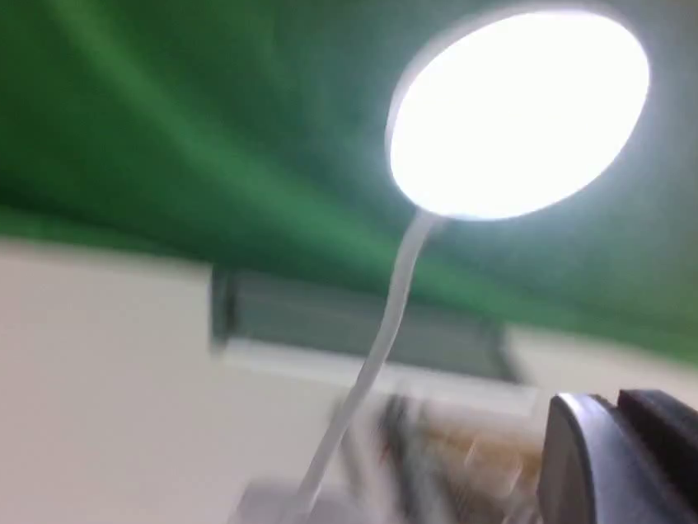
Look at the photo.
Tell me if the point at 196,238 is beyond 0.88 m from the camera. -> No
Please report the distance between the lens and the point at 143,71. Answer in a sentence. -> The point at 143,71 is at a depth of 0.58 m.
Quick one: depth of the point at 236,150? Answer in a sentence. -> The range from the camera to the point at 236,150 is 0.62 m.
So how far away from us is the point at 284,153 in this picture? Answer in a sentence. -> From the lens, the point at 284,153 is about 0.62 m away.
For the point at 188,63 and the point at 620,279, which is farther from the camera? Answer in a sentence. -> Looking at the point at 188,63 and the point at 620,279, the one further back is the point at 620,279.
